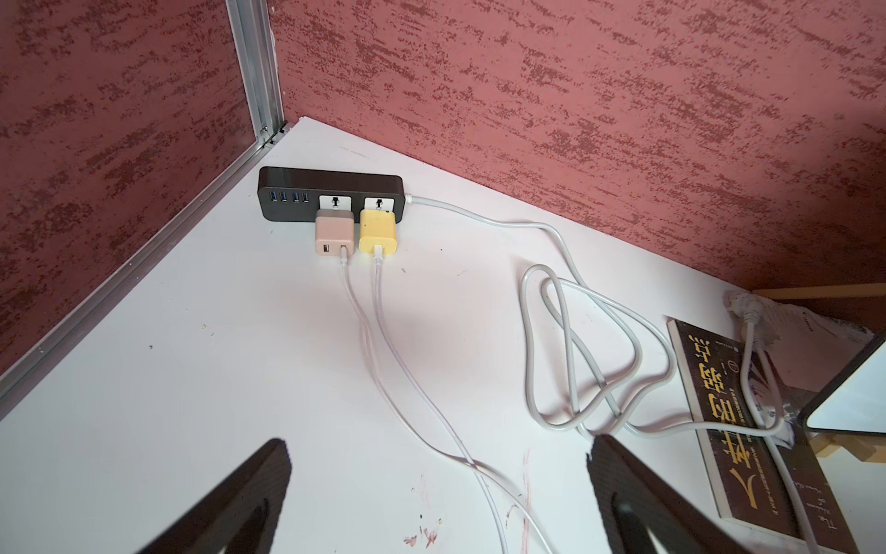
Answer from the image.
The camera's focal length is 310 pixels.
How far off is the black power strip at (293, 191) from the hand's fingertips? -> 12.5 inches.
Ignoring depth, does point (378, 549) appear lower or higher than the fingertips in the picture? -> Lower.
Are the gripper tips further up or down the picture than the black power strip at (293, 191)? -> Down.
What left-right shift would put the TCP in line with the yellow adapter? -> 2.9 inches left.
